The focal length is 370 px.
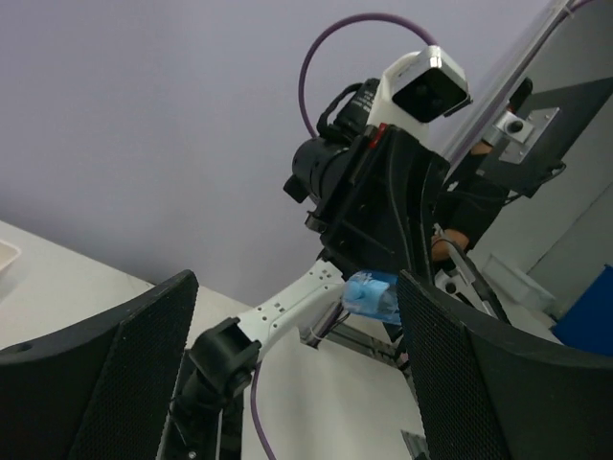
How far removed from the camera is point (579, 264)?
252.9 centimetres

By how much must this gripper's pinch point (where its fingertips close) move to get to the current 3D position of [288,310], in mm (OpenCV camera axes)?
(-25, 84, 378)

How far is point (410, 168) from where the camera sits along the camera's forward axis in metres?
0.260

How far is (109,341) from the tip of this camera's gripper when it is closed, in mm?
74

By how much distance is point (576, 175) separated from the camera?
249.5cm

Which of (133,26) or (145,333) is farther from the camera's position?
(133,26)

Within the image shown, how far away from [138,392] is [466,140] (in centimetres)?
72.7

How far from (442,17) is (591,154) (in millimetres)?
2439

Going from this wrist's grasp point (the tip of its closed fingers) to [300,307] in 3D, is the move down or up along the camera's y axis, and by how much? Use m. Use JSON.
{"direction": "down", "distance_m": 0.081}

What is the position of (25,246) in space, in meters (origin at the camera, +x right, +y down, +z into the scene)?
(-0.483, 0.023, 0.621)

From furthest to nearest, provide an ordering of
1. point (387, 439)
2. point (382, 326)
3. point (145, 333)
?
point (382, 326)
point (387, 439)
point (145, 333)

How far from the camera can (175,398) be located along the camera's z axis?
0.524m

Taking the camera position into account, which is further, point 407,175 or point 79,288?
point 79,288

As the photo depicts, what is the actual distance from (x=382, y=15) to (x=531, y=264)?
2.699m

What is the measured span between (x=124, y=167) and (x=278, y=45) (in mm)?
351

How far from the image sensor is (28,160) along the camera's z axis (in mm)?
648

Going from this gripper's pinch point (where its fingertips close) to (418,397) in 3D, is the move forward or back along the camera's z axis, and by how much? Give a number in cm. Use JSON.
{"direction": "back", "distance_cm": 2.7}

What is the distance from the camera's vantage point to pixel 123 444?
0.091 m

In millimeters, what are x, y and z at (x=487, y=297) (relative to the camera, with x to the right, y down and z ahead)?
(287, 106, 610)

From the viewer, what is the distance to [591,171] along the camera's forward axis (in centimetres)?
249.4

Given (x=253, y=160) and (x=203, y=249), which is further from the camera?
(x=203, y=249)

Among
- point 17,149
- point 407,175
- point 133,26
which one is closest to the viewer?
point 407,175

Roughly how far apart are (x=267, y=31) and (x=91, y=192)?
0.430 metres

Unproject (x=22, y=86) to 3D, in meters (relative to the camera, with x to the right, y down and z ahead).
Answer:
(-0.474, -0.239, 0.603)

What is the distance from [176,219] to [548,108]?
2.410 ft

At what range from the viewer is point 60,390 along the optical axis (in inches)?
2.69

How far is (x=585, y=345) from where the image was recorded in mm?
1999
